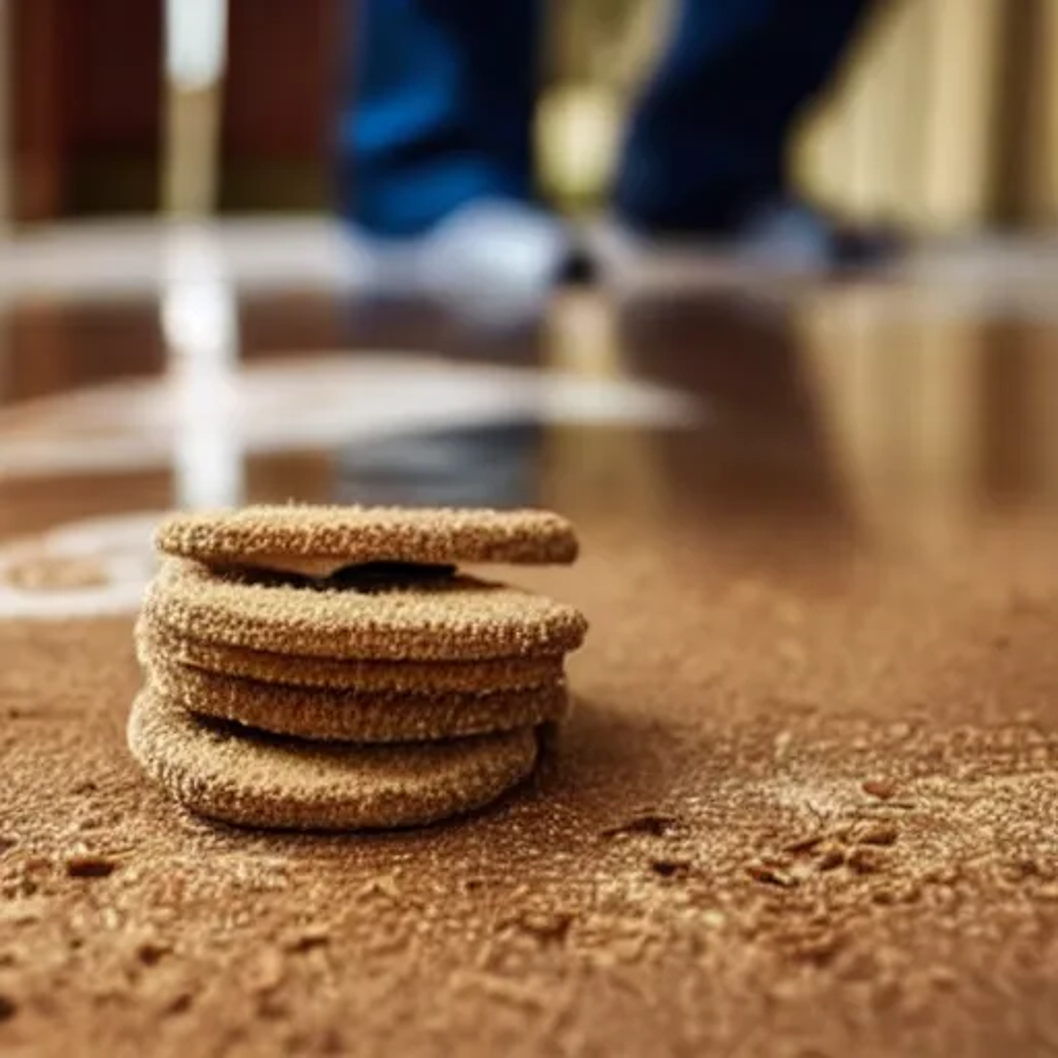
[request] Jaw opening for the white sneaker near 468,261, in meters? Use a full sentence.
[reply] The white sneaker near 468,261 is roughly 0.11 meters across.
